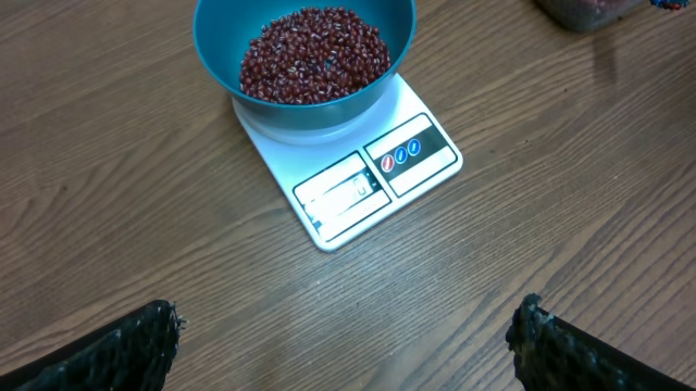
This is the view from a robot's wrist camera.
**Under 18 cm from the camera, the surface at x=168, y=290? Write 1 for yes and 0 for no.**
0

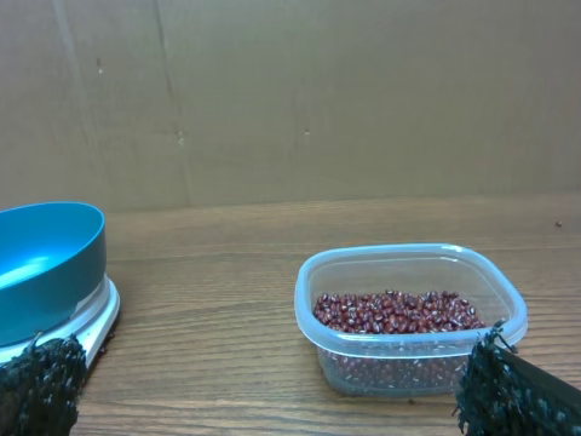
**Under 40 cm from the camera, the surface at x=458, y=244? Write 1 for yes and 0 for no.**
0

